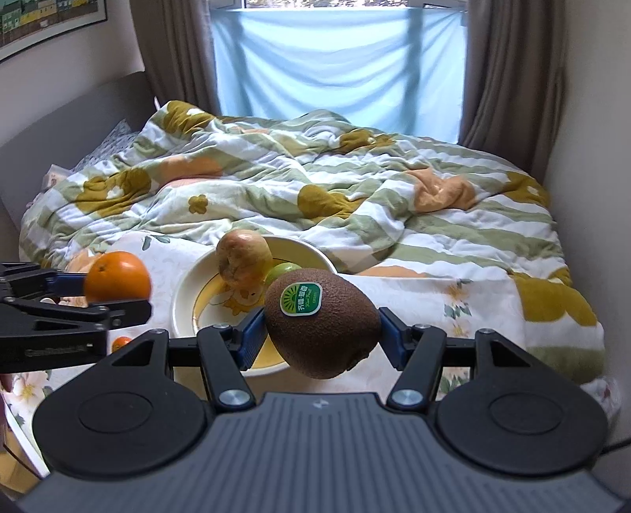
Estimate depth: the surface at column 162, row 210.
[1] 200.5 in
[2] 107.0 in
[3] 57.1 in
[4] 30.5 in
[4] 30.5 in
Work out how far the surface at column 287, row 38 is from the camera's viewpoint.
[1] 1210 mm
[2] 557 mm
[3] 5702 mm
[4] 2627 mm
[1] 1210 mm
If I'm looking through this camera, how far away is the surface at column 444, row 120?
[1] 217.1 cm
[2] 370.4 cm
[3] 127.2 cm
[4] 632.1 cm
[3] 127.2 cm
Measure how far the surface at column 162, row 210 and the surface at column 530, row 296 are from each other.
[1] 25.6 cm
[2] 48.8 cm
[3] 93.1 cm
[3] 93.1 cm
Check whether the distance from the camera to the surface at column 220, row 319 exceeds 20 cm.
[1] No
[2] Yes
[2] Yes
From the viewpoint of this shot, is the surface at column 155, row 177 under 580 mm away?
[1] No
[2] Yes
[1] No
